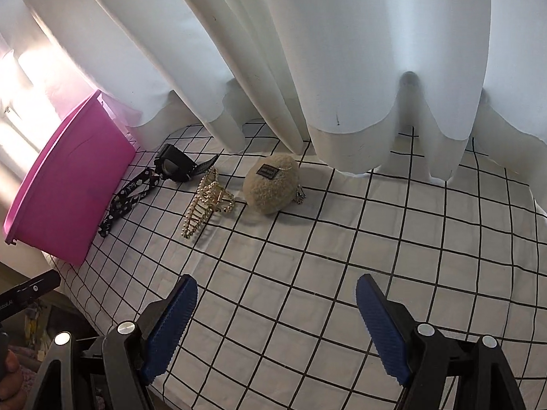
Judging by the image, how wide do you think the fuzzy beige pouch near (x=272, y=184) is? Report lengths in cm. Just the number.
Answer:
6.6
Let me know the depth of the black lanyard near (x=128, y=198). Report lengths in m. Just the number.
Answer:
0.410
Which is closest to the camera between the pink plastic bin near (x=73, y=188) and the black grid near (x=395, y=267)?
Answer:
black grid
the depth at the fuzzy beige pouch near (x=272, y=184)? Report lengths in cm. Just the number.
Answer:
26.3
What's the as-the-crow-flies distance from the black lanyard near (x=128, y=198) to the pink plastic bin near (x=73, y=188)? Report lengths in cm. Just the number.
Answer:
12.3
